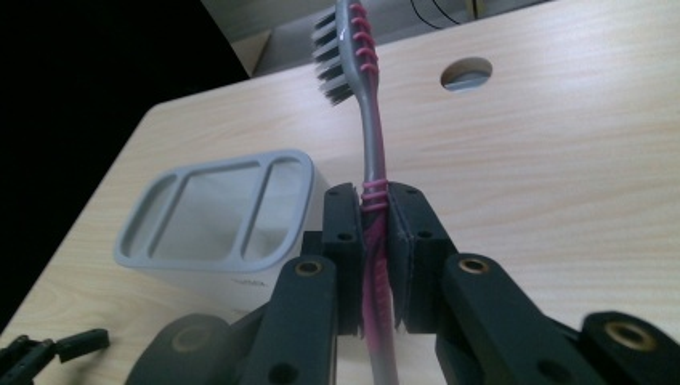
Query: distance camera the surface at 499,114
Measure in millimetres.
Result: 305
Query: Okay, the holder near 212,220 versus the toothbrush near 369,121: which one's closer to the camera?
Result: toothbrush
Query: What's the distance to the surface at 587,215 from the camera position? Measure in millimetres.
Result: 232
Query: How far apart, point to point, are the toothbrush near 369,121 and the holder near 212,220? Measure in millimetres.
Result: 230
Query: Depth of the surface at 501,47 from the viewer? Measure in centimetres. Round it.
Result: 35
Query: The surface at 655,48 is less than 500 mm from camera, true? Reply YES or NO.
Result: YES
